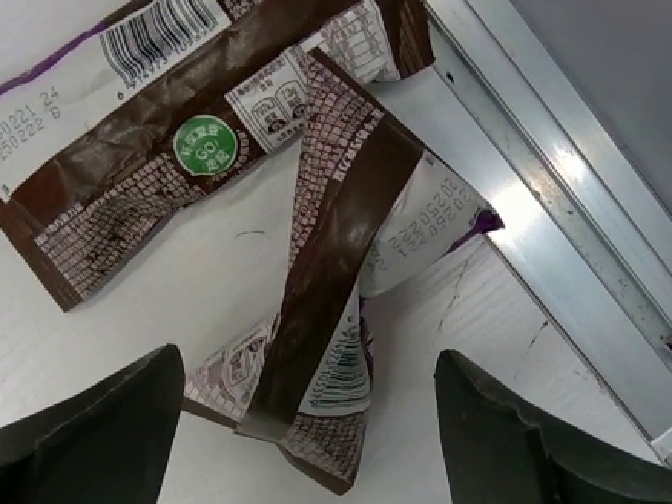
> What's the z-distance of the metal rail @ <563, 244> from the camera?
That's 0.188 m.
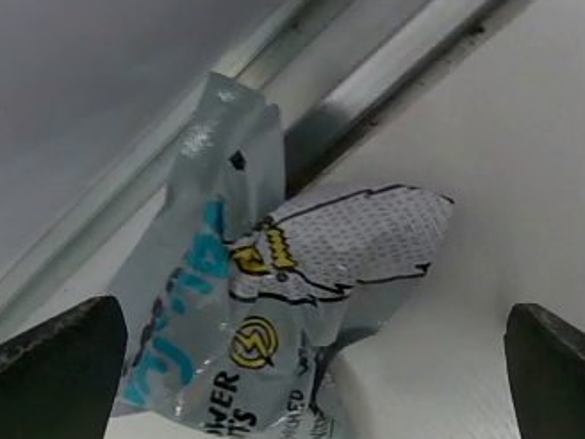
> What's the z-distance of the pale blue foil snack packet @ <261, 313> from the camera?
That's 0.152 m.
